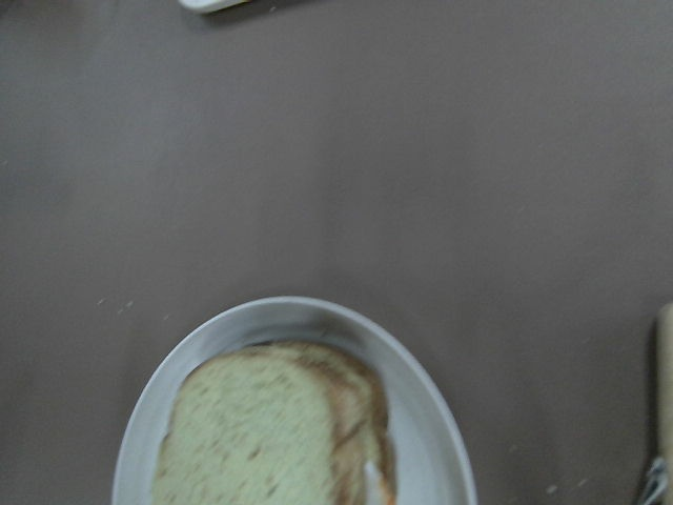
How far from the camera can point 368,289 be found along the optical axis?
271 mm

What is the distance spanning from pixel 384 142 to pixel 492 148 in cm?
6.2

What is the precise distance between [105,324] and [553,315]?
0.953ft

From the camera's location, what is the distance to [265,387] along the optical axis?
0.219m

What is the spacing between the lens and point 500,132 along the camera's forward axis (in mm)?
262

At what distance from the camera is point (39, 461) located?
34.0 cm

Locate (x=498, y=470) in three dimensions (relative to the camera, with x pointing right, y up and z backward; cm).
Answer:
(7.5, -10.2, -22.6)

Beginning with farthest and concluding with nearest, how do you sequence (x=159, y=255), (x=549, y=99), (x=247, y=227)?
(x=159, y=255)
(x=247, y=227)
(x=549, y=99)

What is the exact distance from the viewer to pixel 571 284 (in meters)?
0.232

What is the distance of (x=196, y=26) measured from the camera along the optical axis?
1.241 feet

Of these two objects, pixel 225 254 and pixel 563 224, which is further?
pixel 225 254

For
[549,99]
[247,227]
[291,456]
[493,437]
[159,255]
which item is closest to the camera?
[291,456]

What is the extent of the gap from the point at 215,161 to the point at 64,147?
6.40 inches

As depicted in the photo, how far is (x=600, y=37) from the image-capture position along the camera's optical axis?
0.253 m

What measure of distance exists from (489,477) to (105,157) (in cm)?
34.9

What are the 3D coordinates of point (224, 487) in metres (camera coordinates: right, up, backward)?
(-0.050, -0.105, -0.216)

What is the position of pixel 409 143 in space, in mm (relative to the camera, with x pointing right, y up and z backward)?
(42, 62, -282)

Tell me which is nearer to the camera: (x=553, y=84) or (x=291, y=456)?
(x=291, y=456)

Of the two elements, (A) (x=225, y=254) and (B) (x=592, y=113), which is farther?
(A) (x=225, y=254)

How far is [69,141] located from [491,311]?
364 mm

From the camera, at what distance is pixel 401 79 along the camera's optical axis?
294 mm

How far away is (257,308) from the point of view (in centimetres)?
27.6

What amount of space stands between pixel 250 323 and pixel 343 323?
2.32 inches
